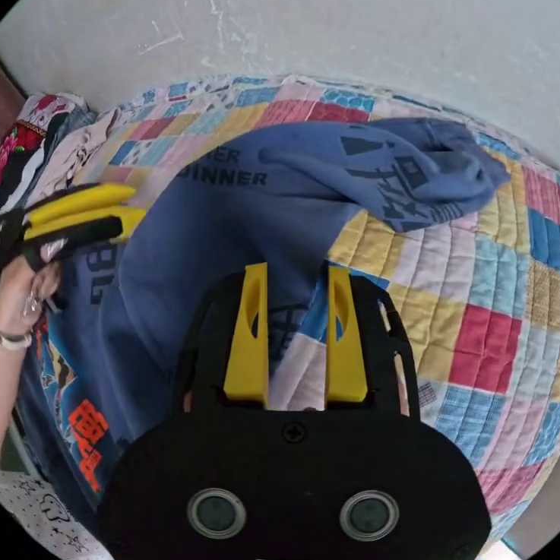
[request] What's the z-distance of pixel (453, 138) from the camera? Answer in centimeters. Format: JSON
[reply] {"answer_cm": 15.2}
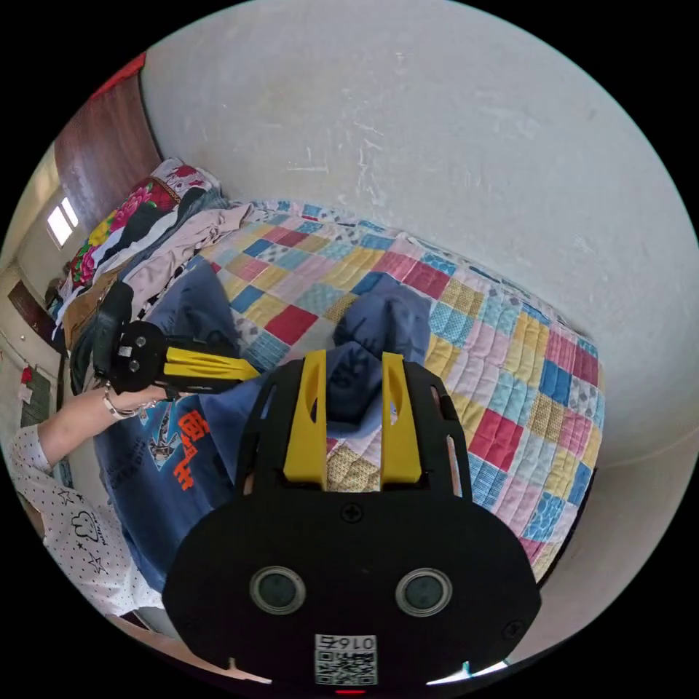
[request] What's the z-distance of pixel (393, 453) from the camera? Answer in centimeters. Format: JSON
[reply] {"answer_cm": 6.5}
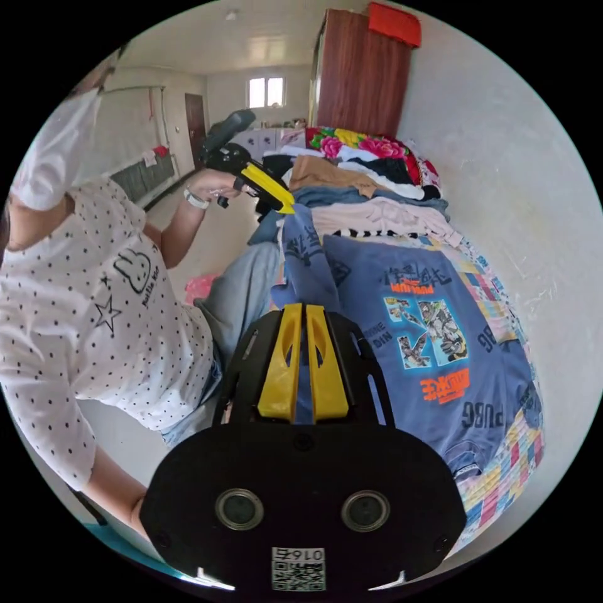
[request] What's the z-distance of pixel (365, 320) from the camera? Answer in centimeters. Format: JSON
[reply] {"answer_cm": 34.7}
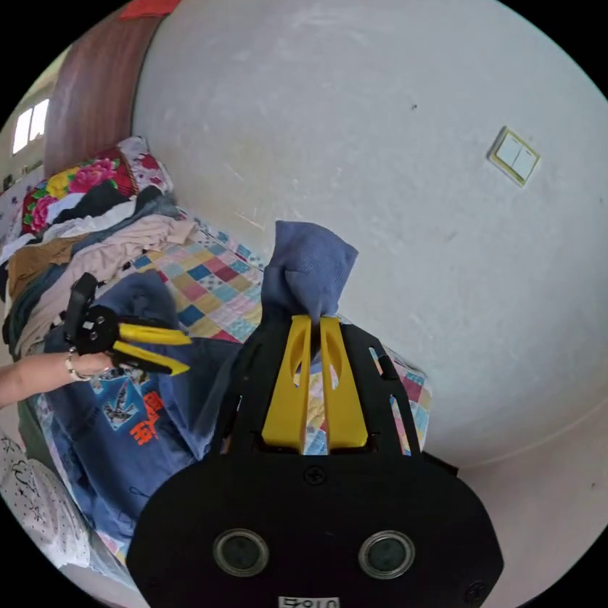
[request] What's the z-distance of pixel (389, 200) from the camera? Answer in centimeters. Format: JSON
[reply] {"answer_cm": 39.8}
